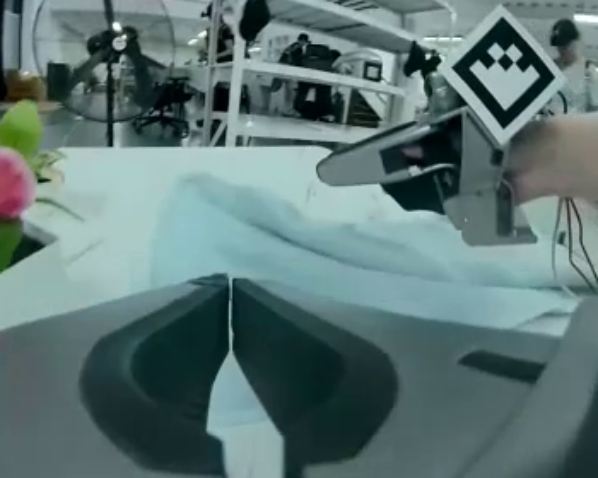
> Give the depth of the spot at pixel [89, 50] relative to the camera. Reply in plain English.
Roughly 27.6 in from the viewpoint.
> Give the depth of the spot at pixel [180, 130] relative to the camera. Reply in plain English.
Roughly 90.2 in from the viewpoint.
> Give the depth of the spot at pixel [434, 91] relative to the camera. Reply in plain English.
Roughly 6.7 in from the viewpoint.
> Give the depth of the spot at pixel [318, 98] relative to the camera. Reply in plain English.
Roughly 104.9 in from the viewpoint.
